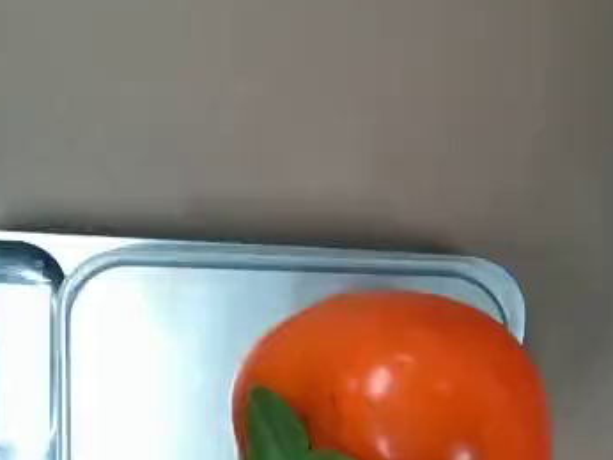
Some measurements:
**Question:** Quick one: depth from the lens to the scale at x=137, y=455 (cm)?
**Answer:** Approx. 22 cm

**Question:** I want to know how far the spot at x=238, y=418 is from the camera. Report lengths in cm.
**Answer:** Approx. 16 cm

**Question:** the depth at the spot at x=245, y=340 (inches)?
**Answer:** Approx. 9 in

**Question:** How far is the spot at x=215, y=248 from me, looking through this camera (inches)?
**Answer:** Approx. 9 in

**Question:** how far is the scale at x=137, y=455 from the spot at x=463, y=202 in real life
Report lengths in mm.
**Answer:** Approx. 142 mm

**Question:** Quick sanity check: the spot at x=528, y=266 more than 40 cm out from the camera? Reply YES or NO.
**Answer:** NO

